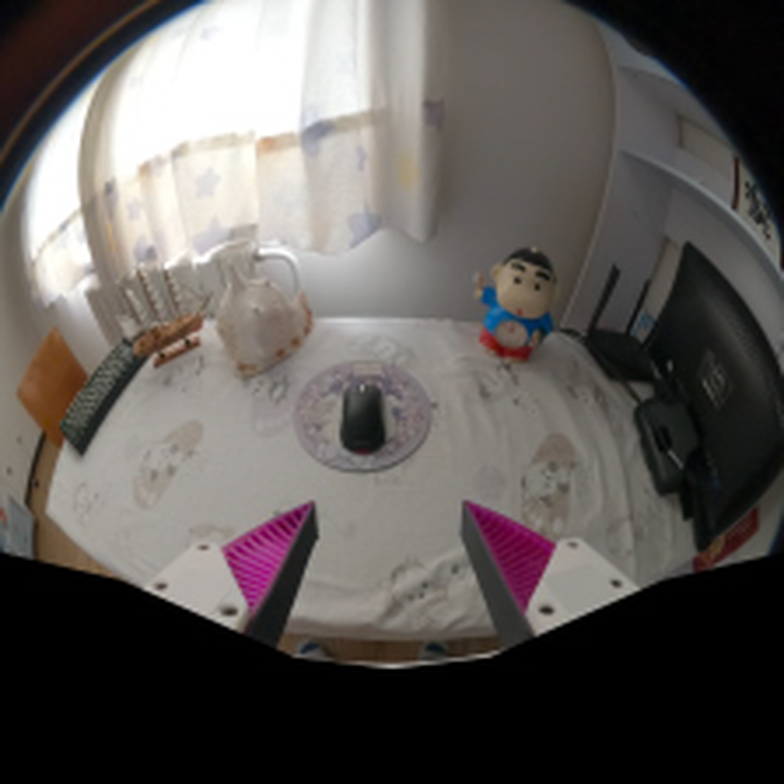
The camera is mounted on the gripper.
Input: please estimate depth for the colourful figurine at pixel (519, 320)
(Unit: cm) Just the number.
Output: 52.0
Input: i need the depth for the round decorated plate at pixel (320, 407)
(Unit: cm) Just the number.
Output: 50.2
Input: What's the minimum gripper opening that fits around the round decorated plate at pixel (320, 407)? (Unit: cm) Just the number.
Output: 22.0
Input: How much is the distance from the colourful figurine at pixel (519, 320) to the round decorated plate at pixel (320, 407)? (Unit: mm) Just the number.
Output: 388
